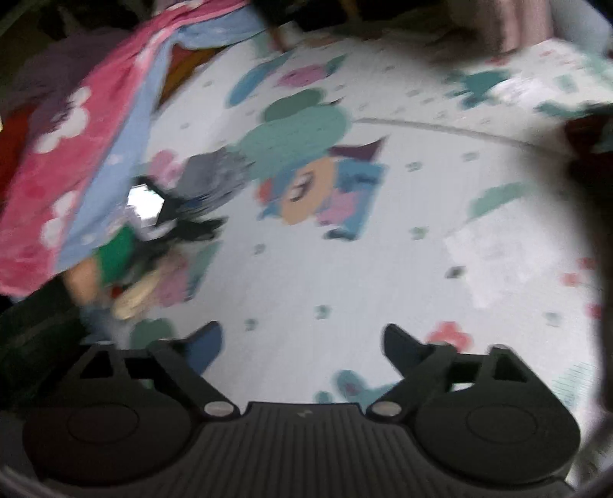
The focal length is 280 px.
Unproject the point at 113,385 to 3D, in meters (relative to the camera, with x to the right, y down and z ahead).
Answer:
(-0.047, 0.031, 0.054)

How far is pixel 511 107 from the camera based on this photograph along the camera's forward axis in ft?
1.448

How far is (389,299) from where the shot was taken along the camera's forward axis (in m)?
0.416

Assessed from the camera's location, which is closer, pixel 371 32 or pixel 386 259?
pixel 386 259

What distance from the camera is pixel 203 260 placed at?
624 mm

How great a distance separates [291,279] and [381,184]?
0.786 ft

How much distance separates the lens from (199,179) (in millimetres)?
677

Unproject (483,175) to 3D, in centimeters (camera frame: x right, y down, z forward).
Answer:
(32.6, -14.9, 42.2)

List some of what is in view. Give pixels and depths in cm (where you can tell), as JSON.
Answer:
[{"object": "grey garment", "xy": [209, 172], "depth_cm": 65.7}, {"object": "pink cloth", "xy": [65, 153]}]

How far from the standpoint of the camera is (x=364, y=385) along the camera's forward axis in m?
0.378

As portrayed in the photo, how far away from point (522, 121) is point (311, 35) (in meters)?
0.997

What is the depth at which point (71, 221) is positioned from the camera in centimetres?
60.4

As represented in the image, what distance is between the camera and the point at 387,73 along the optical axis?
0.645m

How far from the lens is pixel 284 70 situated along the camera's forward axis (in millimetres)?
892

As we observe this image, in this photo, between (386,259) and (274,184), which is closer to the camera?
(386,259)

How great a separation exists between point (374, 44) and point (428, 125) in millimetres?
498

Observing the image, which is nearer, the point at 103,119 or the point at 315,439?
the point at 315,439

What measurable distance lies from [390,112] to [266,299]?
0.497m
